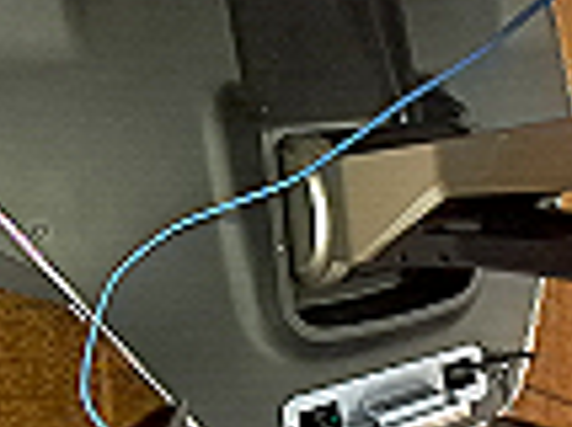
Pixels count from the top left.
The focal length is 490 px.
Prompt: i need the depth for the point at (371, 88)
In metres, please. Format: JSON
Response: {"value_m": 0.524}

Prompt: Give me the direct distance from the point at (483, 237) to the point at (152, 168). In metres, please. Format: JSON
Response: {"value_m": 0.248}

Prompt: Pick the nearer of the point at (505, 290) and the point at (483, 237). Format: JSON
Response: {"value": "point at (483, 237)"}

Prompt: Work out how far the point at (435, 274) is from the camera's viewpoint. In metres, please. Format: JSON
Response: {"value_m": 0.509}

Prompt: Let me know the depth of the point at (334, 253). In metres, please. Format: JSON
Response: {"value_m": 0.349}

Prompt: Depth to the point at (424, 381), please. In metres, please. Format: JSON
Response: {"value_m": 0.474}

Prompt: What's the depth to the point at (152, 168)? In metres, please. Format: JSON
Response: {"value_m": 0.387}

